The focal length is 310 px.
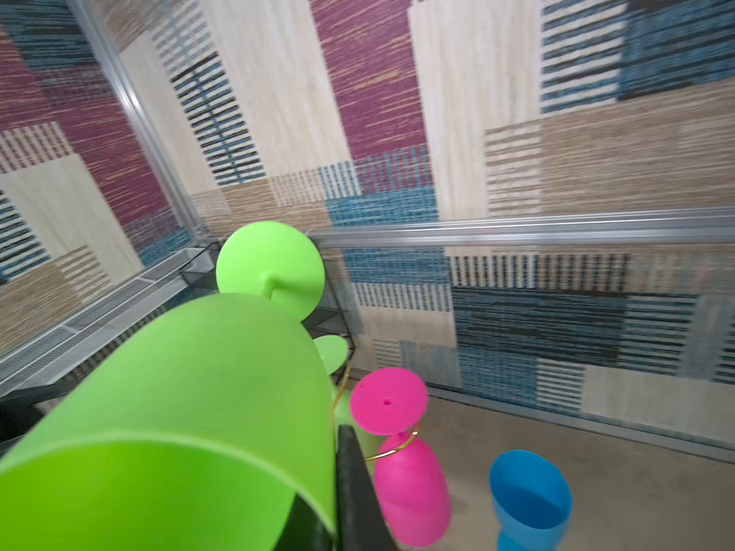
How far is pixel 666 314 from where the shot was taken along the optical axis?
19.48 inches

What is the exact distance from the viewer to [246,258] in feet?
0.662

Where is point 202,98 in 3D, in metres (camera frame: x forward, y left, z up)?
(0.582, 0.330, 0.330)

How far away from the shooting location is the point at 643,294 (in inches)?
19.33

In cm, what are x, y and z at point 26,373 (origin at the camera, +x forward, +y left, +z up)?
(48.1, 59.6, -16.1)

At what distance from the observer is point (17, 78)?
1.615 ft

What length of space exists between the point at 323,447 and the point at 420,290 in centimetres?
58.3

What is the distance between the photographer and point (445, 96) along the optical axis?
43.4cm

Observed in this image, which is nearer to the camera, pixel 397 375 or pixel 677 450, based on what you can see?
pixel 397 375

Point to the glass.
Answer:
[207, 382]

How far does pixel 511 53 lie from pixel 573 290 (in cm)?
33.9

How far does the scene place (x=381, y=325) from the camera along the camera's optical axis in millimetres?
736

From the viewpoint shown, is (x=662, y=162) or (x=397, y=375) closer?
(x=397, y=375)

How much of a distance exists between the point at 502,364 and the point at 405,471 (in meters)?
0.401

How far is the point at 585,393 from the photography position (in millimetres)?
613

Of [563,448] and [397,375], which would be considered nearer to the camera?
[397,375]

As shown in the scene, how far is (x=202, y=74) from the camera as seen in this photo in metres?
0.551

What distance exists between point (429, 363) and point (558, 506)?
35.6 cm
